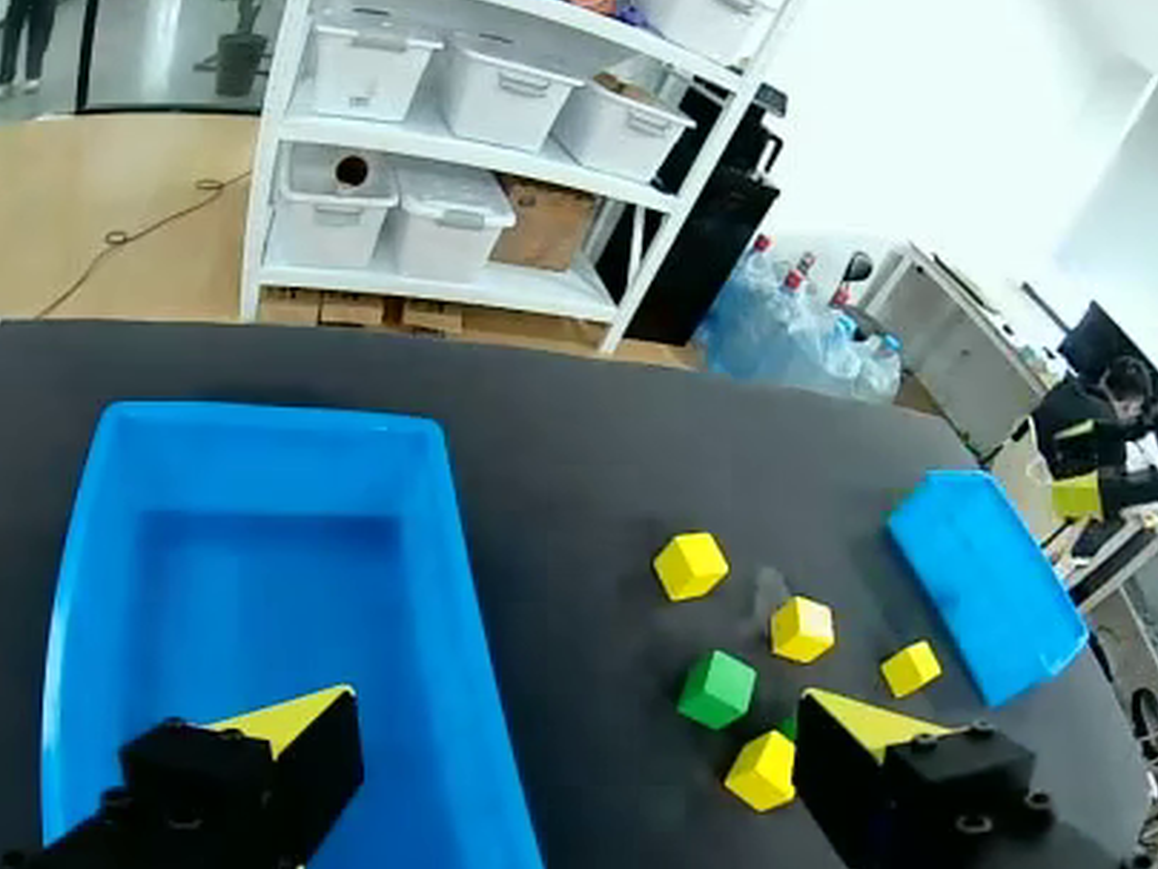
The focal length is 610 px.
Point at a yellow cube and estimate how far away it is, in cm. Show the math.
Position in the image: (692, 563)
Endpoints: (660, 580), (722, 549)
Apparent size = sqrt((722 - 660)^2 + (580 - 549)^2) = 69 px
Real size: about 4.4 cm
Depth = focal length * real size / apparent size = 610 * 4.4 / 69 = 38.9 cm
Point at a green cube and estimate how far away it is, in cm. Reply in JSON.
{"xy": [715, 692], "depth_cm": 30.1}
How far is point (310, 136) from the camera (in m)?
1.096
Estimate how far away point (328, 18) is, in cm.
101.6
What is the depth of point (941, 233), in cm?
231.4
